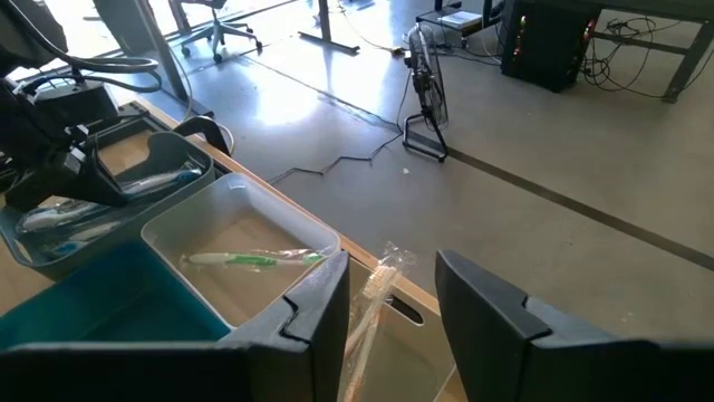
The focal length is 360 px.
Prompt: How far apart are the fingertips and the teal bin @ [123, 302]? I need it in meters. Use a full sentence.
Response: From the end effector fingertips to the teal bin @ [123, 302] it is 0.394 meters.

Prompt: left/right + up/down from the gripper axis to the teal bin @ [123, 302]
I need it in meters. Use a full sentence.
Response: Aligning the claw with the teal bin @ [123, 302] in the end effector's frame takes 0.270 meters left and 0.181 meters down.

